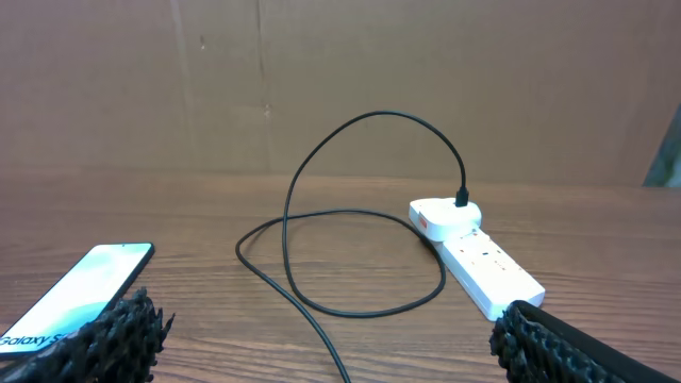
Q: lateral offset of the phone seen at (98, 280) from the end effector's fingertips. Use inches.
10.2 inches to the left
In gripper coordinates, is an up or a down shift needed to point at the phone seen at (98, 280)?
down
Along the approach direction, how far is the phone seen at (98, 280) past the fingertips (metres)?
about 0.221 metres
